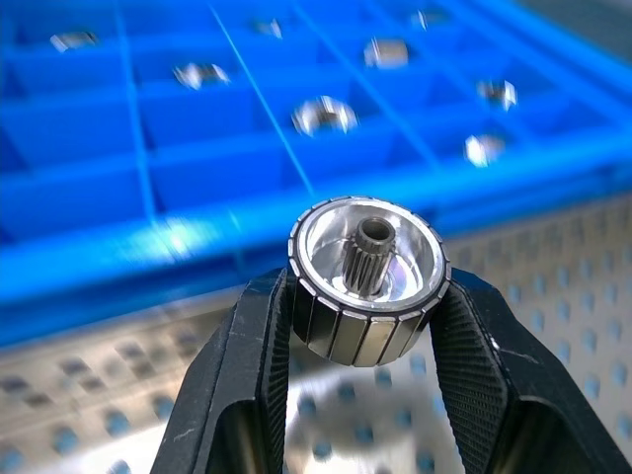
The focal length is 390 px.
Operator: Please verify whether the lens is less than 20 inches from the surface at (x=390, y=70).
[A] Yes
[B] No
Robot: [A] Yes
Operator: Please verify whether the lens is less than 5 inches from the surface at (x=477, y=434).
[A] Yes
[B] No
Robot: [A] Yes
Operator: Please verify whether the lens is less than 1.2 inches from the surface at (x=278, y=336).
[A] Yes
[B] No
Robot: [B] No
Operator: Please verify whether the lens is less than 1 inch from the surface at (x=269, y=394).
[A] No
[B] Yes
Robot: [A] No
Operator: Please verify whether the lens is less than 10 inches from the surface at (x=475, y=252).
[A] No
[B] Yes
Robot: [B] Yes
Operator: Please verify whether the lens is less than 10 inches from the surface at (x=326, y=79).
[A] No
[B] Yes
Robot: [B] Yes
